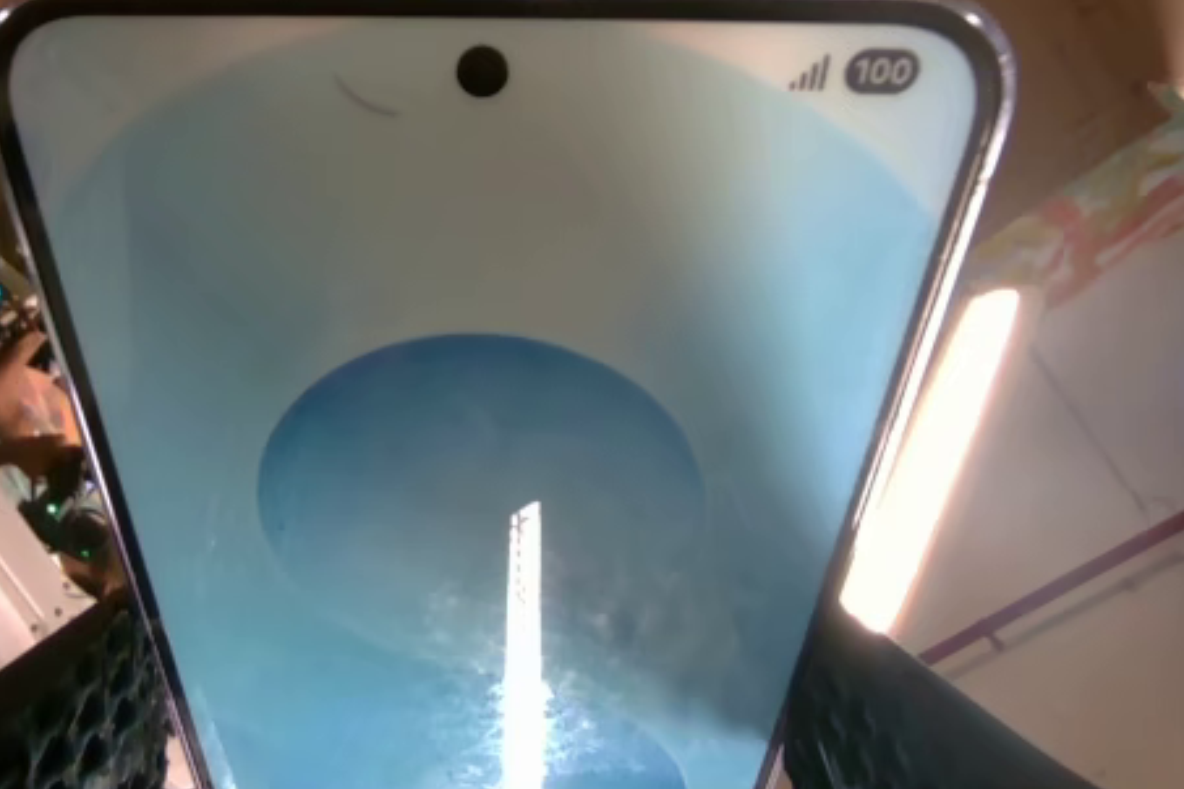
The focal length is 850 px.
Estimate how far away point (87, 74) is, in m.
0.061
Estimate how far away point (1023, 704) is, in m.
1.900
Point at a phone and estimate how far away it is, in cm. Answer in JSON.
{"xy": [492, 249], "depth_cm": 6.7}
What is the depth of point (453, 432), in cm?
7.6
